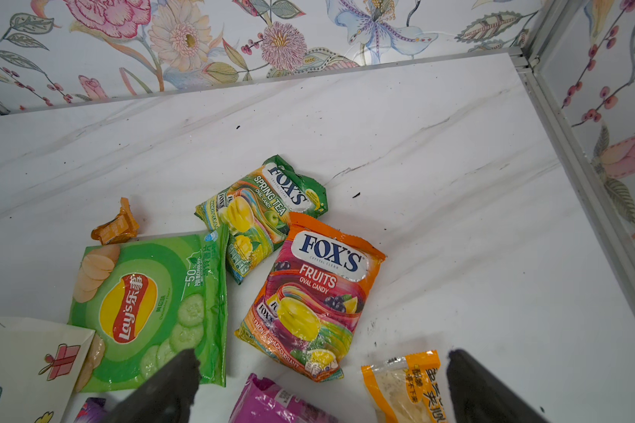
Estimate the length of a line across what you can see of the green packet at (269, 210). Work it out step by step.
Actual span ≈ 13.5 cm
Opposite edges: (229, 237), (315, 180)
Apparent span = sqrt((315 - 229)^2 + (237 - 180)^2) = 103 px
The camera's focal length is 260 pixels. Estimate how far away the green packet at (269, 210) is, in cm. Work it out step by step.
Distance = focal length * actual span / apparent span = 260 * 13.5 / 103 = 34.1 cm
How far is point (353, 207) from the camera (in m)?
0.362
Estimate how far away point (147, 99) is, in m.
0.536
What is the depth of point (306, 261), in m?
0.293
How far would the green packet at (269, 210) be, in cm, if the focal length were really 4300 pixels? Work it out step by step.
Distance = focal length * actual span / apparent span = 4300 * 13.5 / 103 = 563.6 cm
